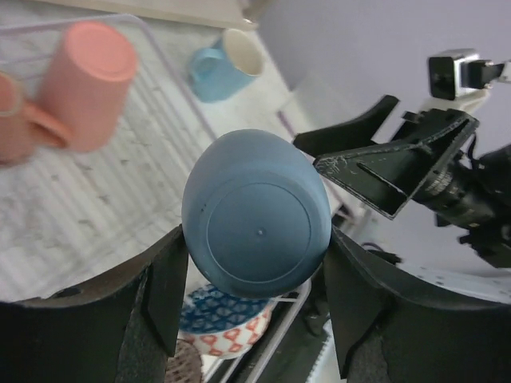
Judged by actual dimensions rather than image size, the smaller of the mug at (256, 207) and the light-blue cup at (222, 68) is the mug.
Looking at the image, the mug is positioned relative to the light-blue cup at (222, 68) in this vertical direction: down.
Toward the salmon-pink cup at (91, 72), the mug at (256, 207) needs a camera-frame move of 140mm left, 106mm up and 144mm forward.
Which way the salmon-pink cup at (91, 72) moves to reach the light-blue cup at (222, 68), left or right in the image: right.
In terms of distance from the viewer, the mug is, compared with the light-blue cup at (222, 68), closer.
